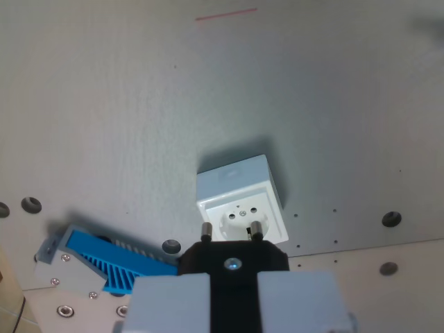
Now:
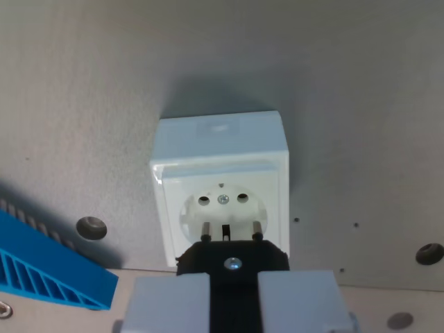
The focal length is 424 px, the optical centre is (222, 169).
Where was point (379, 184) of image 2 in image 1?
[340, 182]
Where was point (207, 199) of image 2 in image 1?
[233, 215]
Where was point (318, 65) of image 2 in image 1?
[279, 125]
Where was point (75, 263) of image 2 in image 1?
[167, 269]
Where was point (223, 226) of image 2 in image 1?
[247, 228]
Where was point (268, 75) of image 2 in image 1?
[252, 136]
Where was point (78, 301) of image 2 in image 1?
hidden
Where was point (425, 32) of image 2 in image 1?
[336, 93]
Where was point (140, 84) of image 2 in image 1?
[182, 158]
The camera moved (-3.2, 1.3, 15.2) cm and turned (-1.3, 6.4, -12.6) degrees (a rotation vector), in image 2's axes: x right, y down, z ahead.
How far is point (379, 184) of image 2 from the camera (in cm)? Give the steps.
Same point in image 1: (340, 182)
Lens distortion: small
With the camera's turn undone = (340, 182) rotated by (1.3, -6.4, 12.6) degrees = (286, 192)
Shift in x = 286 - 379 = -93 px
Pixels from centre = 286 - 222 = 64 px
Depth = (focal length × move right - pixels from centre × move ahead) / shift = (424 × (-3.2) - 64 × 15.2) / (-93) = (-1356.8 - 972.8) / (-93) = -2329.6 / (-93) = 25.0 cm
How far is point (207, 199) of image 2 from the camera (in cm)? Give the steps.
Same point in image 1: (233, 215)
Lens distortion: small
With the camera's turn undone = (233, 215) rotated by (1.3, -6.4, 12.6) degrees = (177, 202)
Shift in x = 177 - 207 = -30 px
Pixels from centre = 177 - 222 = -45 px
Depth = (focal length × move right - pixels from centre × move ahead) / shift = (424 × (-3.2) - (-45) × 15.2) / (-30) = (-1356.8 - (-684)) / (-30) = -672.8 / (-30) = 22.4 cm
